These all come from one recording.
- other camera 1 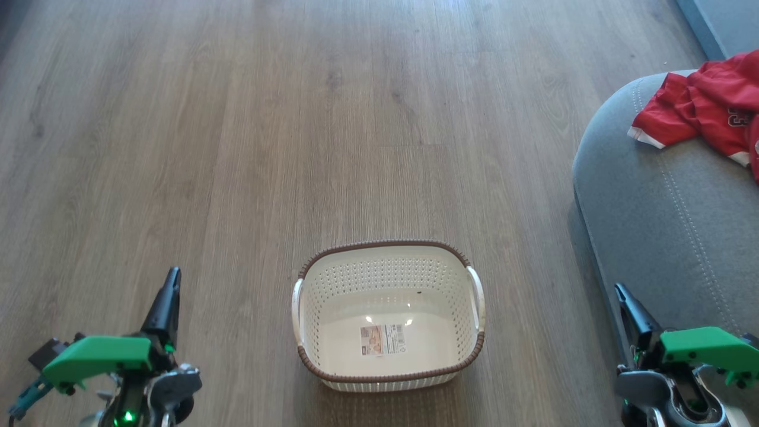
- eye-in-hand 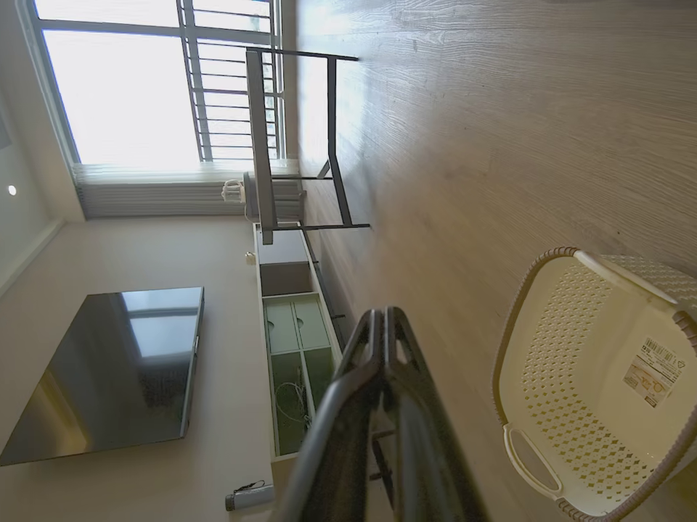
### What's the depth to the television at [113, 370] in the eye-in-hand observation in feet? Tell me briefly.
It's about 6.2 ft away.

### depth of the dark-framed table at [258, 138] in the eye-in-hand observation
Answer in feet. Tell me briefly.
Looks like 4.4 ft.

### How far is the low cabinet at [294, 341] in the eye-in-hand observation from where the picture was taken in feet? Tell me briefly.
About 5.7 ft from the camera.

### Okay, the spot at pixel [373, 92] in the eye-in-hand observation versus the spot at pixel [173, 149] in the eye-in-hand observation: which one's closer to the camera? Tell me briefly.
Should be the spot at pixel [373, 92] in the eye-in-hand observation.

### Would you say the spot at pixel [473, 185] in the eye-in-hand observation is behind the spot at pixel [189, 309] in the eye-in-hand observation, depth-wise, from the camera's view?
no

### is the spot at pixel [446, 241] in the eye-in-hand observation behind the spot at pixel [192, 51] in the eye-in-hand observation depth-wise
no

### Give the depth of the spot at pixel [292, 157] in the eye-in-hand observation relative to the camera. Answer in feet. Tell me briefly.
Depth: 12.1 ft.

